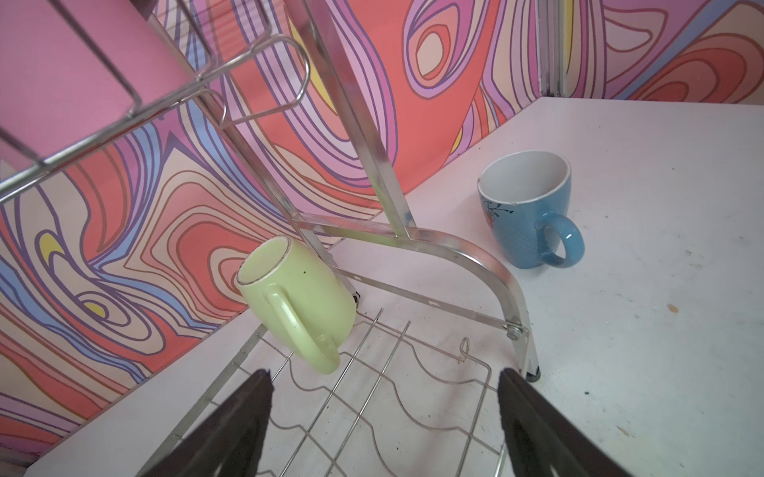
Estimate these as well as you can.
Input: In a top-to-bottom list of what's in the photo, would the blue mug near 523,183 be placed ahead of the pale green mug near 293,290?
A) no
B) yes
Output: B
Input: Once the picture is rotated 180 degrees, which would have the smaller top-origin y pixel value, the pale green mug near 293,290 or the blue mug near 523,183?
A) the blue mug
B) the pale green mug
Output: B
Input: Which way would a fan aimed from the pale green mug near 293,290 at the blue mug near 523,183 push the air, right or left as seen by the camera?
A) right
B) left
Output: A
Input: If the image were flipped only top to bottom, which side of the pale green mug near 293,290 would the blue mug near 523,183 be on, left or right?
A) right
B) left
Output: A
